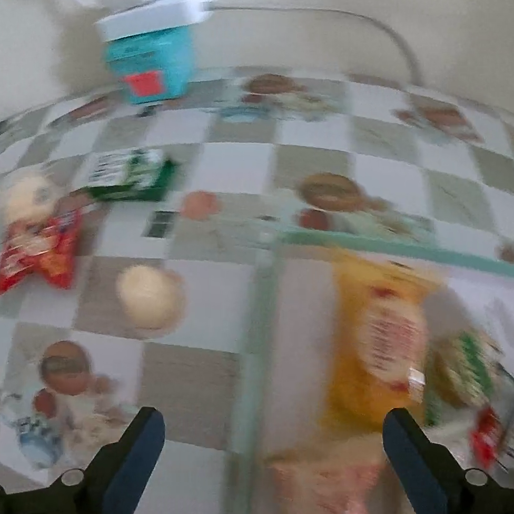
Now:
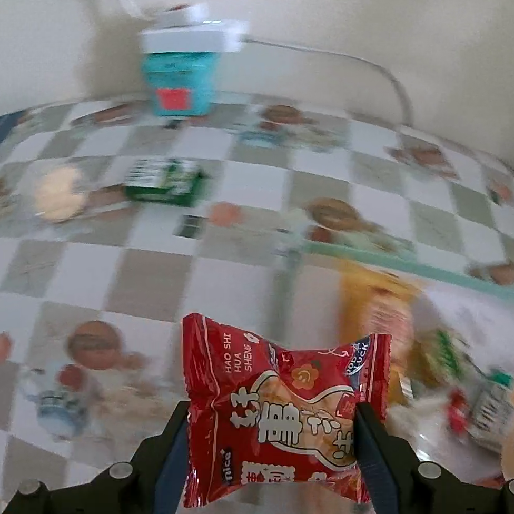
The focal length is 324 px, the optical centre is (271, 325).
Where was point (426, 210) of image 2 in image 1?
[446, 179]
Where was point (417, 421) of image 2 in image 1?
hidden
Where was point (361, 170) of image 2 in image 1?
[363, 137]
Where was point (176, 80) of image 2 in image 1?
[141, 64]
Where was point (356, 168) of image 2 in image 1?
[357, 136]
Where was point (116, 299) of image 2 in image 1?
[84, 315]
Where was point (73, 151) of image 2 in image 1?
[48, 155]
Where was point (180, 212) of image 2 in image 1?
[151, 208]
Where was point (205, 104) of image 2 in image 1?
[182, 84]
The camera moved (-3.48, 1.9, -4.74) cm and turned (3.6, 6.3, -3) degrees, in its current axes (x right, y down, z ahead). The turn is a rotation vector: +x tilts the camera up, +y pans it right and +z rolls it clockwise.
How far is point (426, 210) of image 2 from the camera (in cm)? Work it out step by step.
Match in image 1: (446, 179)
Lens distortion: too large to triangulate
Estimated depth ≈ 30.9 cm
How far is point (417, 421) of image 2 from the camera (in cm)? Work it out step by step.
Match in image 1: hidden, so can't triangulate
Estimated depth ≈ 19.4 cm
